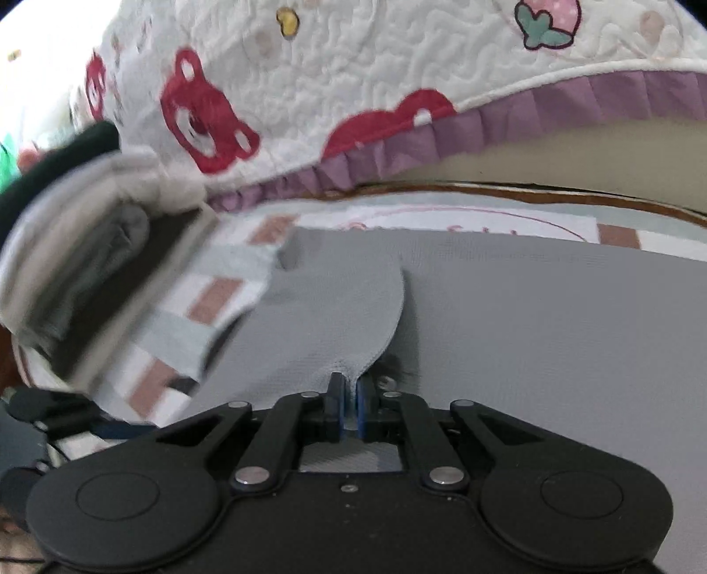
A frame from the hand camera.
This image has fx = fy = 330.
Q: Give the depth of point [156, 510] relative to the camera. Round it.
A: 4 cm.
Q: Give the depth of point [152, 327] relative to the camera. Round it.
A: 40 cm.
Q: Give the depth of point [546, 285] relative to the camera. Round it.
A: 22 cm.
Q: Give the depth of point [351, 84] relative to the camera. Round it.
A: 31 cm.
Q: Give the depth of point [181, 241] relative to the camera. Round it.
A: 48 cm.
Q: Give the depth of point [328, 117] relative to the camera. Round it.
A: 36 cm.
